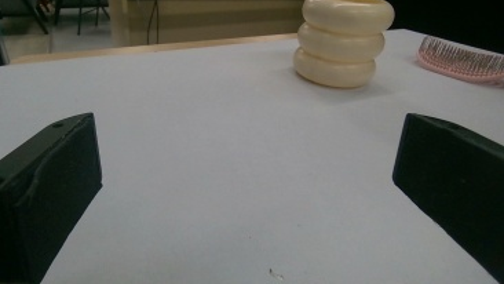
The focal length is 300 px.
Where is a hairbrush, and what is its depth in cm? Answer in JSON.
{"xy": [463, 59], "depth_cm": 44.4}
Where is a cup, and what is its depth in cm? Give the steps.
Pixel: (342, 39)
Edge pixels: (297, 33), (383, 47)
Apparent size = sqrt((383 - 297)^2 + (47 - 33)^2) = 87 px
Real size: about 10.0 cm
Depth = focal length * real size / apparent size = 300 * 10.0 / 87 = 34.5 cm
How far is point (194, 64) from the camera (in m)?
0.418
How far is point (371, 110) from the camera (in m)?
0.323
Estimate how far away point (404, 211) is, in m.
0.197
